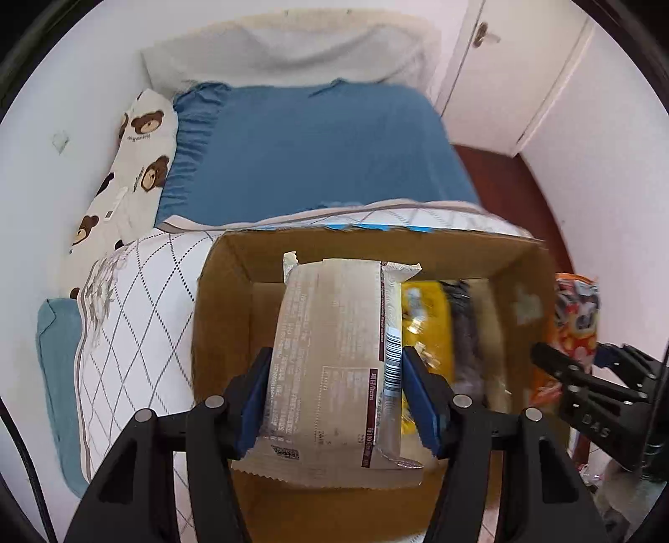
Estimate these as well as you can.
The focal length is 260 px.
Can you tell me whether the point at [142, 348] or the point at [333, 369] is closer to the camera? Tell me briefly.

The point at [333, 369], by the look of it.

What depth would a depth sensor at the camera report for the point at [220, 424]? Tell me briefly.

Depth: 6.7cm.

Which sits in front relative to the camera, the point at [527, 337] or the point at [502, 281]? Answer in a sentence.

That would be the point at [527, 337].

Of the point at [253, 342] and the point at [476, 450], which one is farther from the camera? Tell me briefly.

The point at [253, 342], by depth.

